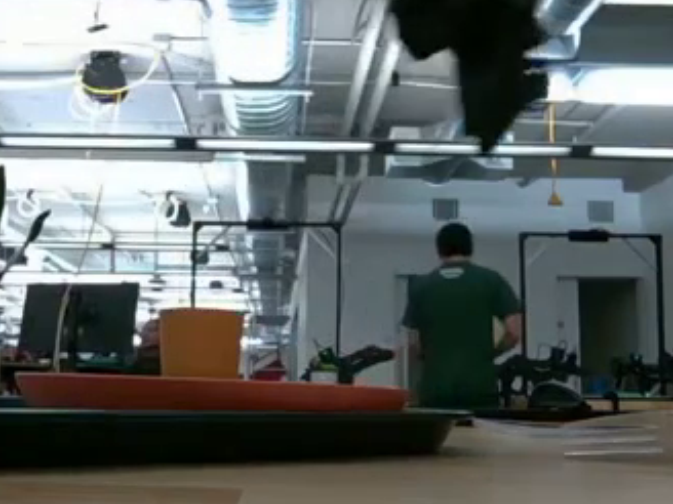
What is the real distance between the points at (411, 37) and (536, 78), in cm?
10.3
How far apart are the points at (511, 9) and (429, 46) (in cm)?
9.6
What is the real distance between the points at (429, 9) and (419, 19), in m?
0.054
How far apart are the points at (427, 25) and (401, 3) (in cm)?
3.2
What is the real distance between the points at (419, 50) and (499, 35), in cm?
10.5
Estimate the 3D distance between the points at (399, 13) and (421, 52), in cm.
4.4
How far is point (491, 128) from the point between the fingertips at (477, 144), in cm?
3.1
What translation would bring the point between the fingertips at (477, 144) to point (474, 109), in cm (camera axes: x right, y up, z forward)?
-0.9, 1.8, -2.6
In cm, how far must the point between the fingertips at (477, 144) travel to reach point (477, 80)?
4.8
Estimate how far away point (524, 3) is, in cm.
47.8
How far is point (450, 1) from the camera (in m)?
0.503
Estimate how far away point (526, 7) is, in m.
0.481
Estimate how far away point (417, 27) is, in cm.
52.9
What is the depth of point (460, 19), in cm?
46.6
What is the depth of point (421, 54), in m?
0.564
